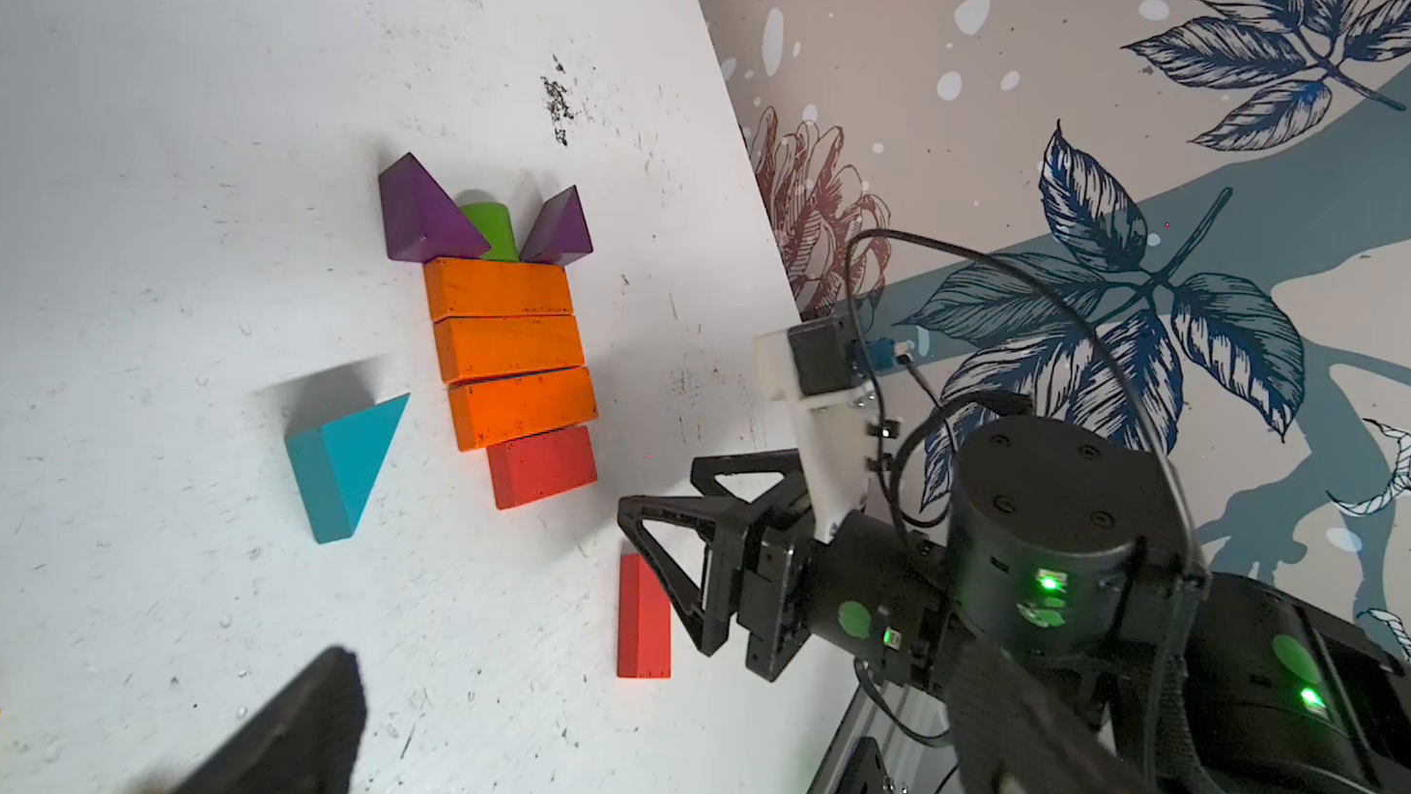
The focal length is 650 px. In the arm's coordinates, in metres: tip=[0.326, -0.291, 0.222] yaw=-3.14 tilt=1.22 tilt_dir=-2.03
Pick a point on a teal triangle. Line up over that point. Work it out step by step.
Teal triangle: pixel (340, 455)
Going straight down, the gripper lands at: (159, 697)
Gap right in the picture ≈ 0.025 m
Gap up in the picture ≈ 0.074 m
Picture right, in the arm's axes = (cos(yaw), sin(yaw)) = (cos(-3.14), sin(-3.14)) = (-1.000, -0.002)
Picture up, in the arm's axes = (-sin(yaw), cos(yaw)) = (0.002, -1.000)
Move = gap right · picture right + gap up · picture up = 0.025 · (-1.000, -0.002) + 0.074 · (0.002, -1.000) = (-0.025, -0.074) m
Target = tip + move = (0.326, -0.291) + (-0.025, -0.074) = (0.301, -0.365) m
Distance to move = √((-0.025)² + (-0.074)²) = 0.078 m
Lined up to begin with (within 0.02 m)? 0.078 ≥ 0.02, so no
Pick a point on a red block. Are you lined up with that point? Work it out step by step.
Red block: pixel (539, 467)
Going straight down, the gripper lands at: (159, 697)
Gap right in the picture ≈ 0.134 m
Gap up in the picture ≈ 0.099 m
Picture right, in the arm's axes = (cos(yaw), sin(yaw)) = (cos(-3.14), sin(-3.14)) = (-1.000, -0.002)
Picture up, in the arm's axes = (-sin(yaw), cos(yaw)) = (0.002, -1.000)
Move = gap right · picture right + gap up · picture up = 0.134 · (-1.000, -0.002) + 0.099 · (0.002, -1.000) = (-0.134, -0.099) m
Target = tip + move = (0.326, -0.291) + (-0.134, -0.099) = (0.192, -0.390) m
Distance to move = √((-0.134)² + (-0.099)²) = 0.167 m
Lined up (within 0.02 m)? 0.167 ≥ 0.02, so no
